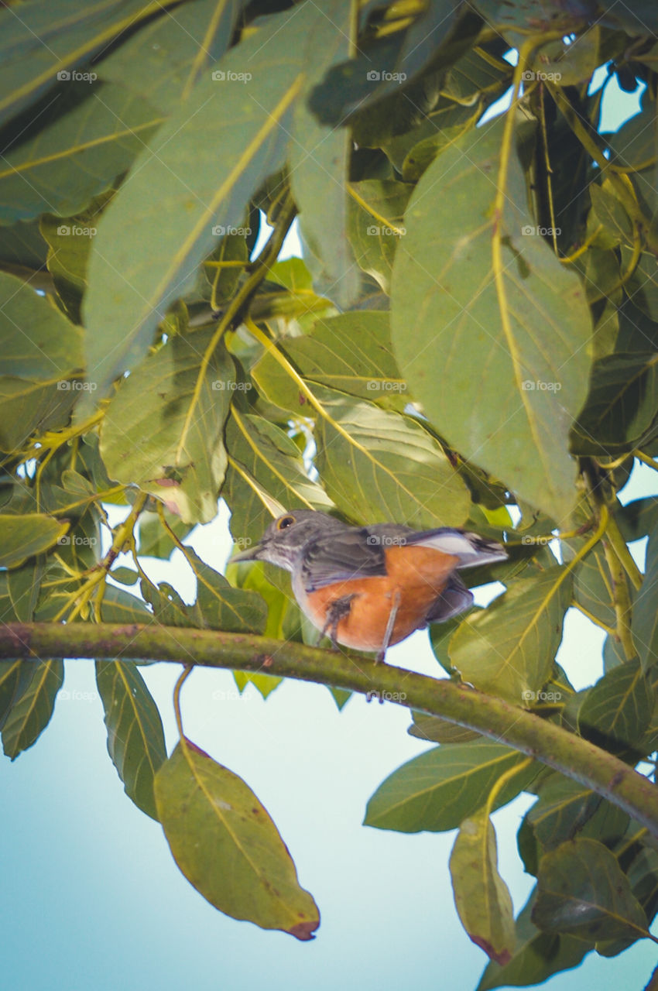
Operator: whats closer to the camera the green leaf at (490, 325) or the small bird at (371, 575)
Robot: The green leaf.
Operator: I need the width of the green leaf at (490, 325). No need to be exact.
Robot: ~11 centimetres.
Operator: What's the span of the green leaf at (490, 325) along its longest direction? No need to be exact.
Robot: ~22 centimetres.
